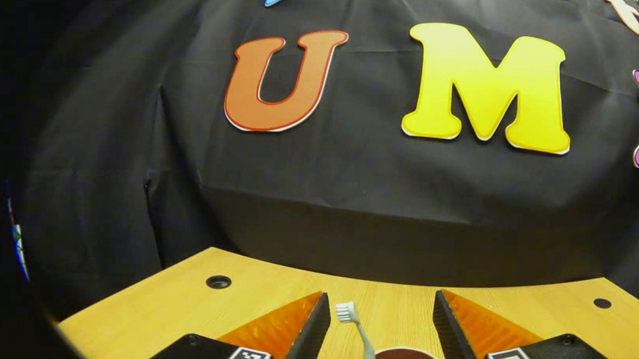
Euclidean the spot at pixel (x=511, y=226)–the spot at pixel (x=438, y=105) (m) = 0.29
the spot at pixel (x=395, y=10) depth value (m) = 0.44
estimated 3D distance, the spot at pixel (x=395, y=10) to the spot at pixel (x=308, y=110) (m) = 0.34
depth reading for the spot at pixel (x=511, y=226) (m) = 0.35
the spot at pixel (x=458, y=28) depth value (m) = 0.37
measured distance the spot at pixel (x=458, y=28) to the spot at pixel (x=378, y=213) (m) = 0.47
